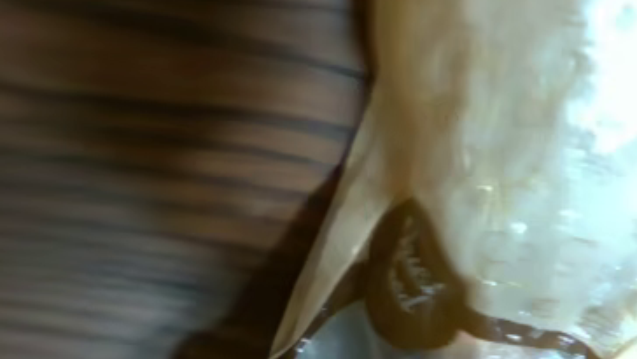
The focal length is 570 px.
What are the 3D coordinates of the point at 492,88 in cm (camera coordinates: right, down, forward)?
(2.7, -1.4, 8.9)

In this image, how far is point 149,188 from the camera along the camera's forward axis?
0.093m

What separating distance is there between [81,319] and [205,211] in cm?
3.2

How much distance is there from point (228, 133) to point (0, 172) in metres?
0.037

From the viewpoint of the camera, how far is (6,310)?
0.099 m

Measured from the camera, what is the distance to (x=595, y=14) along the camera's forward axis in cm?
8.6

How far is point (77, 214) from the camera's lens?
0.306 feet

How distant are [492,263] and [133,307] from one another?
6.4 centimetres

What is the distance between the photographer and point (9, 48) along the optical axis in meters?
0.083

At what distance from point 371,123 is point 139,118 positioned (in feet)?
0.120

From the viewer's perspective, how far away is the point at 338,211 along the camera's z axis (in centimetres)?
9.6

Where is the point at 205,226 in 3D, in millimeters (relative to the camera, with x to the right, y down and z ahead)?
(-19, 8, 96)

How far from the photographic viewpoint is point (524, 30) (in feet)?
0.283

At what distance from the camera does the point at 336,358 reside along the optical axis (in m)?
0.102

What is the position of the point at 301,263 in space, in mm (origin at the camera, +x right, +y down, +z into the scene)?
(-3, 15, 100)

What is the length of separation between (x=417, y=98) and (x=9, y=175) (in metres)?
0.066

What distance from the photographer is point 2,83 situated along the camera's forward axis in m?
0.085

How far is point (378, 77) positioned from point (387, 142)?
0.010m
